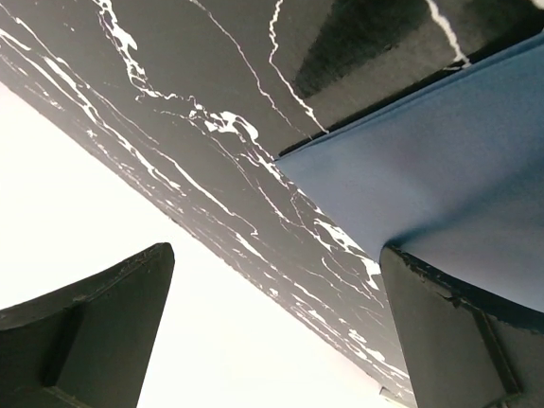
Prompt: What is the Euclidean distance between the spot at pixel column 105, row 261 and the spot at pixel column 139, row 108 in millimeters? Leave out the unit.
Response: 252

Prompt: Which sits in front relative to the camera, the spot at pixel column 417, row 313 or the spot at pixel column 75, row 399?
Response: spot at pixel column 75, row 399

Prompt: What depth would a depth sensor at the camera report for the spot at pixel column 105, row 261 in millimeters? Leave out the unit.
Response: 388

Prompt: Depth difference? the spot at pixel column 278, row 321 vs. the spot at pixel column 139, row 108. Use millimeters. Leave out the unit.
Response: 272

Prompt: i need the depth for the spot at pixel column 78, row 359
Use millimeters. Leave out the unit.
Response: 81

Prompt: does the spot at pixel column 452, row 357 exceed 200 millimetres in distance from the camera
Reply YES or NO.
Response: NO.

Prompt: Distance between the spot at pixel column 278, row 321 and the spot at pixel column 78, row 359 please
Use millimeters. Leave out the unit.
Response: 396

